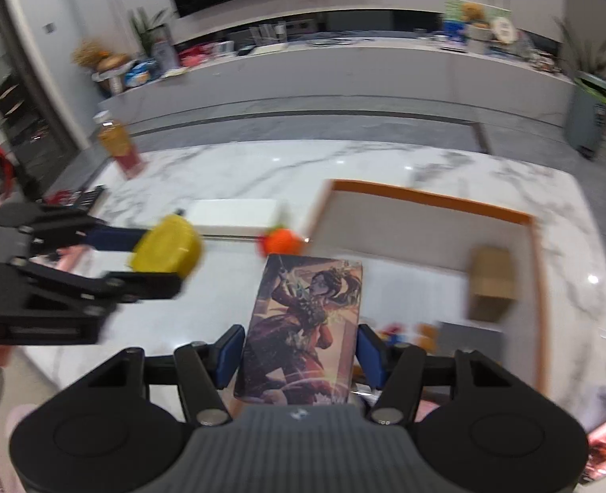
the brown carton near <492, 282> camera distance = 0.26 meters
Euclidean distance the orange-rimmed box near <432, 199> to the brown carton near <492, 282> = 0.11 meters
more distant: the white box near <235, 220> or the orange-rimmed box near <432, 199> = the white box
